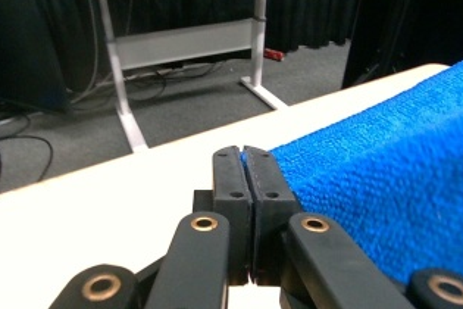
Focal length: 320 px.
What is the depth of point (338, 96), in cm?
43.6
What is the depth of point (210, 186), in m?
0.306
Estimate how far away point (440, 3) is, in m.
1.143
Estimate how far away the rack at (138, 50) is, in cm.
158.4
